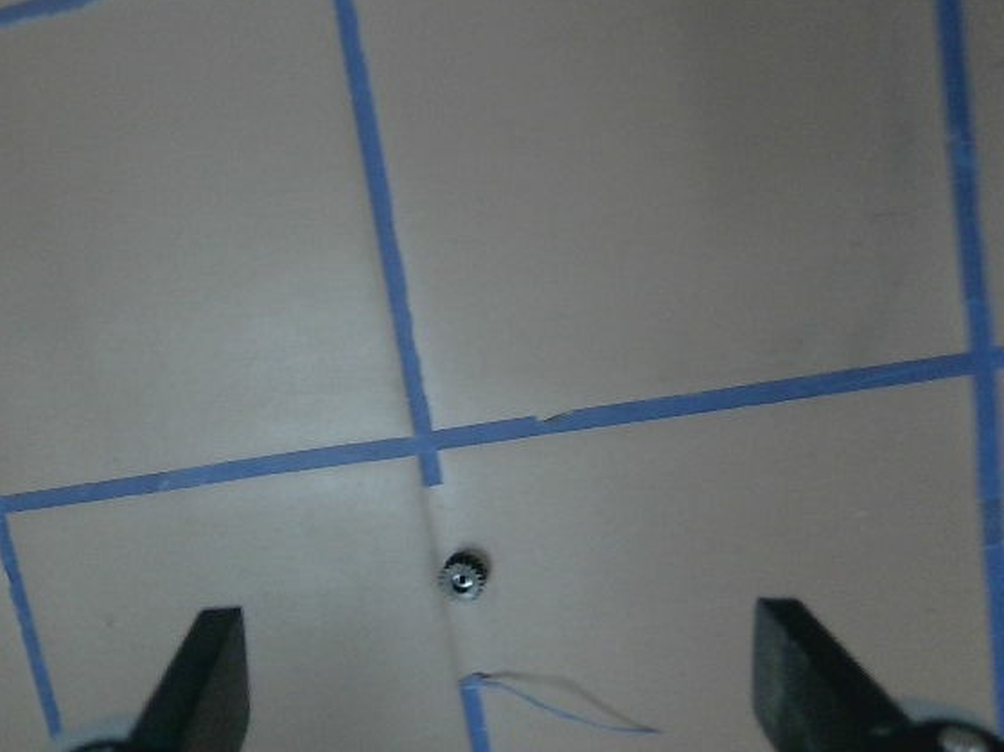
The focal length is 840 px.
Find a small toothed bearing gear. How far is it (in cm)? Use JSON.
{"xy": [462, 577], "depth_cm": 40.7}
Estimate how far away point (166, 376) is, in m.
0.418
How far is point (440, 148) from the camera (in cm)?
37.7
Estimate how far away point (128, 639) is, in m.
0.449
